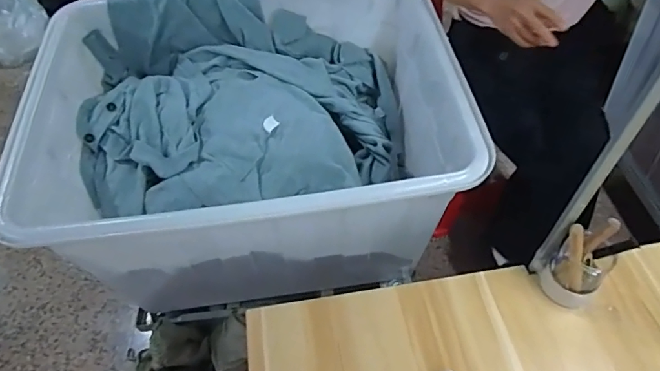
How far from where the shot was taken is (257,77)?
49.58 inches

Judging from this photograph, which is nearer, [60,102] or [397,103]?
[60,102]

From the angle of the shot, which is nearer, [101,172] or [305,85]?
[101,172]

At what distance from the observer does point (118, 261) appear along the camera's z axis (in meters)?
1.660

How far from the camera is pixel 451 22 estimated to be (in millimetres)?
1312

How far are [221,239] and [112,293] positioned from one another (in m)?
0.798

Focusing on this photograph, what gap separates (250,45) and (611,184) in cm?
131.3

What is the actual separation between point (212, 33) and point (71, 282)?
1.004m

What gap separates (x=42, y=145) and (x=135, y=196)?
0.224 metres

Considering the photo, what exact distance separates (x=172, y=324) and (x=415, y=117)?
88.6cm

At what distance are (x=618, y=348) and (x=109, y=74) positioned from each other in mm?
1356

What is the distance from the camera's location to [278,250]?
3.525ft

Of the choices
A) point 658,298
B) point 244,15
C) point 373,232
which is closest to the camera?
point 658,298

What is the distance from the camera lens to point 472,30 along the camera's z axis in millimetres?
1260

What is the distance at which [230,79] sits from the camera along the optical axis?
1.259 meters

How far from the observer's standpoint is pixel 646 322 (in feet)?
2.424

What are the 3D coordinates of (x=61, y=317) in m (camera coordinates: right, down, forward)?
(-0.894, 0.439, 1.543)

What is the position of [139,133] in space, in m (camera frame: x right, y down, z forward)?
(-0.470, -0.128, 1.145)

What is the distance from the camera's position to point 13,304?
156.9 cm

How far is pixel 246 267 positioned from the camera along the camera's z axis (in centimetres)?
111.7

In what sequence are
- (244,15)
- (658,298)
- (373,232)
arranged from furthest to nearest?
(244,15)
(373,232)
(658,298)

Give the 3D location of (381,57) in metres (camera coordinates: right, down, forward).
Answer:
(0.154, -0.386, 1.397)

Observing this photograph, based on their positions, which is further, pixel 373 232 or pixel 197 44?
pixel 197 44
